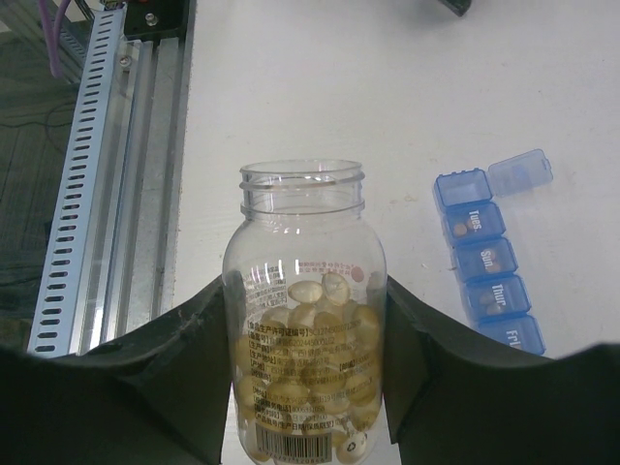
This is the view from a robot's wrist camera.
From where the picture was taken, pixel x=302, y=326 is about 9.8 centimetres away.
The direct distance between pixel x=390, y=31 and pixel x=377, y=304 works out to 35.1 centimetres.
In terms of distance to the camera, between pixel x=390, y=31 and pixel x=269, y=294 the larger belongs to pixel x=390, y=31.
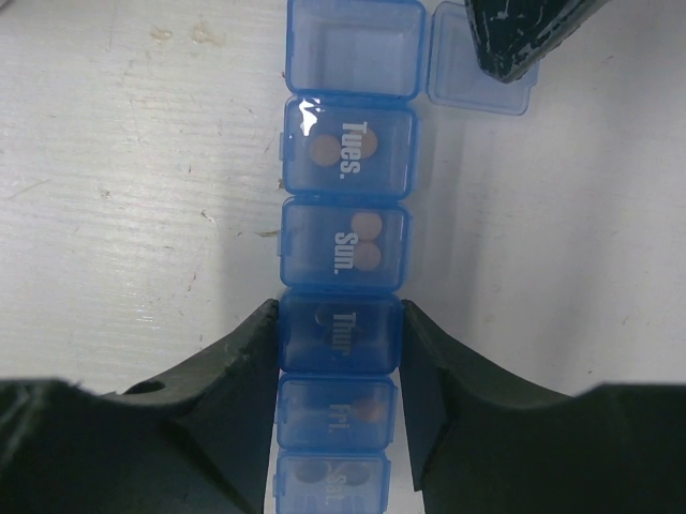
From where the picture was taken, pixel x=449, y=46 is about 13.4 centimetres away.
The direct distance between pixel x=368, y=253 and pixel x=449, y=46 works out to 7.3 centimetres.
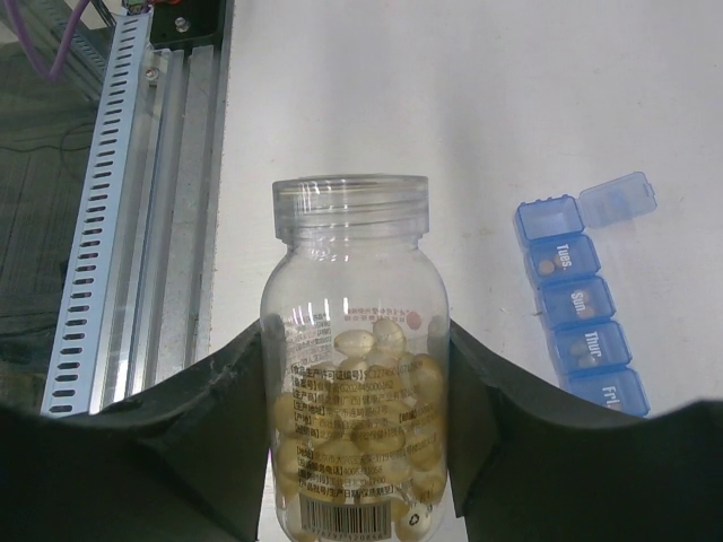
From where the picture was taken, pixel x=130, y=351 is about 31.9 centimetres away.
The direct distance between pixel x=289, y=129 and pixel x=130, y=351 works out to 21.1 centimetres.
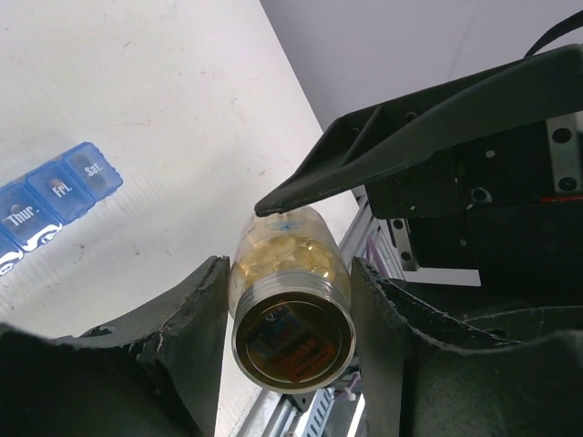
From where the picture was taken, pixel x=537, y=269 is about 15.6 centimetres away.
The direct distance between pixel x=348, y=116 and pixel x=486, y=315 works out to 11.2 centimetres.
